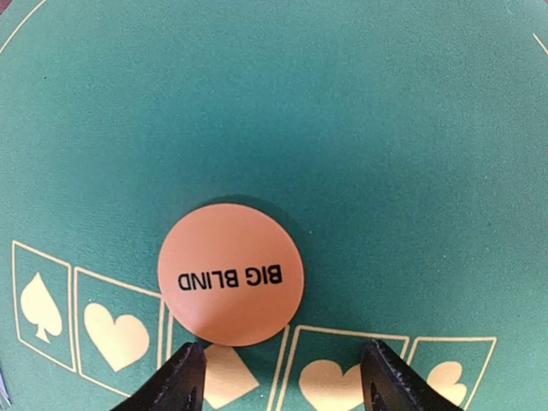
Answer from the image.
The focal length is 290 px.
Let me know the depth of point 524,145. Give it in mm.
~88 millimeters.
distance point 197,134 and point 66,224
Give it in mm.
~67 millimeters.
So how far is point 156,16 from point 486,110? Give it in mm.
~137 millimeters.
